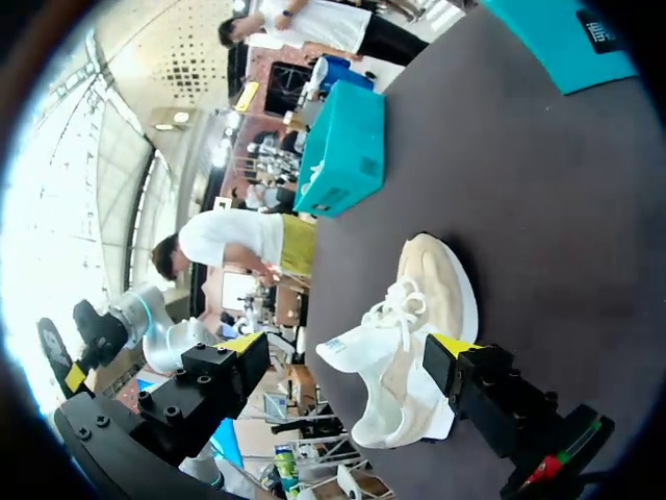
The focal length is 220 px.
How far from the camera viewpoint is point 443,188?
0.30 metres

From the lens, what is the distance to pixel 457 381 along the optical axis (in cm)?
7.0

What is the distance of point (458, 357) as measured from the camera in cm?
7.4

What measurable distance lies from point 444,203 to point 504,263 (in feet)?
0.43

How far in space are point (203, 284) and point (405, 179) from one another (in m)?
7.26

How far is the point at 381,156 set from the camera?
18.55 inches

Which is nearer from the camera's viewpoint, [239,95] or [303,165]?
[303,165]

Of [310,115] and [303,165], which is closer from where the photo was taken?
[303,165]

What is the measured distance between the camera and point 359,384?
454mm

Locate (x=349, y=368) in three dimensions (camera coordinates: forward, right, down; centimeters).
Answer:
(17.6, 0.1, 9.8)

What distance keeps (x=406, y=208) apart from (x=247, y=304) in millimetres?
3023

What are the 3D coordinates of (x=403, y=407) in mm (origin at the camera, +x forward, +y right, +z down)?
(183, 58, 157)

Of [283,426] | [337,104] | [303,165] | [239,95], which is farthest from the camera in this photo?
[239,95]

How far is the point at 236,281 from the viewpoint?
5815 mm

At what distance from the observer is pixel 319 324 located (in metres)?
0.79

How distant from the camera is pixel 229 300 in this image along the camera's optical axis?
578.4 cm

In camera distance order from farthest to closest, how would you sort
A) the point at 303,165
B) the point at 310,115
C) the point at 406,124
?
the point at 310,115 > the point at 303,165 > the point at 406,124

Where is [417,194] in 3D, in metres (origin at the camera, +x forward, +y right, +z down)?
(0.354, 0.121, -0.107)

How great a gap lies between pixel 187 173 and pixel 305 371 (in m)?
5.78

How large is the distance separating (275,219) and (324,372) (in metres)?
0.82

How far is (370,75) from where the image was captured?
7.570 ft

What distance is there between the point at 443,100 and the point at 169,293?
23.047 ft

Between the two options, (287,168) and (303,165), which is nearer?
(303,165)
